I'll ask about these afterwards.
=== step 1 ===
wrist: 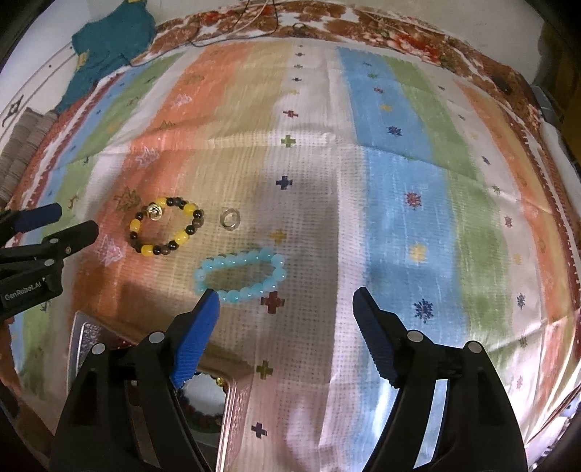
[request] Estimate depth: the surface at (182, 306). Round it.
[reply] about 18cm
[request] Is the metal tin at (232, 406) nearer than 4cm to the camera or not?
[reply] no
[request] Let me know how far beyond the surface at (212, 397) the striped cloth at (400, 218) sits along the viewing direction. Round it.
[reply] about 7cm
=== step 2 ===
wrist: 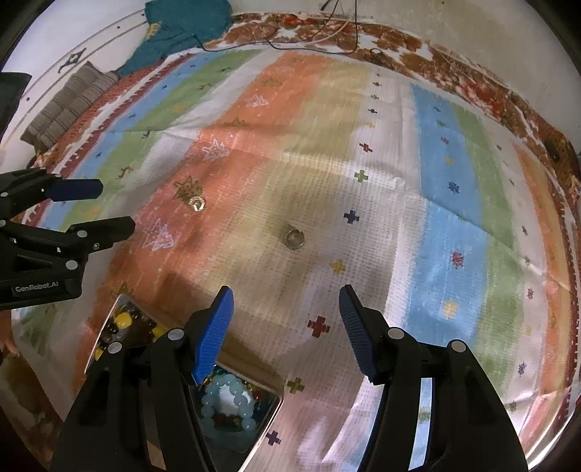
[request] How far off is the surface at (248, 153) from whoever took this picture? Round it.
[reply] about 27cm
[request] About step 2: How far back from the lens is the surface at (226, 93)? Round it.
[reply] about 34cm
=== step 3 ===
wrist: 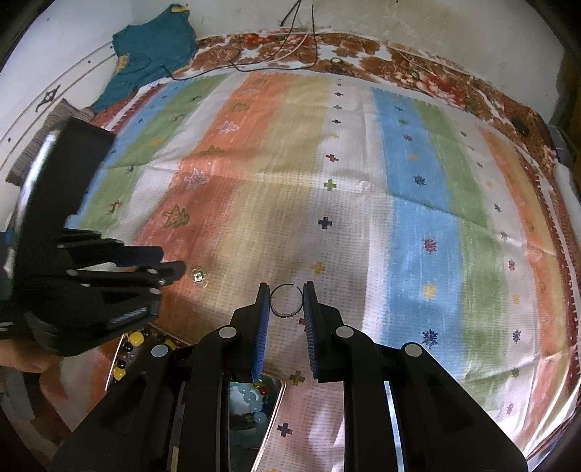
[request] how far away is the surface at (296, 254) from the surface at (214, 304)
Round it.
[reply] about 10cm
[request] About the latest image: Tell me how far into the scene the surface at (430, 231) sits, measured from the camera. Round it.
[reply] about 25cm
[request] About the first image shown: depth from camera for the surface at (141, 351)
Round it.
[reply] about 6cm
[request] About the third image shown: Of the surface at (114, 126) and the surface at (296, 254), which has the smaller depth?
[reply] the surface at (296, 254)
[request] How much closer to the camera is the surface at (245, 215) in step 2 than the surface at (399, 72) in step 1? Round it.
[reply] 11cm
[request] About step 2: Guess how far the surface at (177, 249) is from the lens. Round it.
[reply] about 22cm
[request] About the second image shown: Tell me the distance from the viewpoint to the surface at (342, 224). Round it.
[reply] about 23cm
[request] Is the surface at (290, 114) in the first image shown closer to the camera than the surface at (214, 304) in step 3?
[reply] no
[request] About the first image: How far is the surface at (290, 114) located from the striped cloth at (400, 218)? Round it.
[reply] about 19cm
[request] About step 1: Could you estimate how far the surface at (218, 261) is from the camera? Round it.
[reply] about 19cm
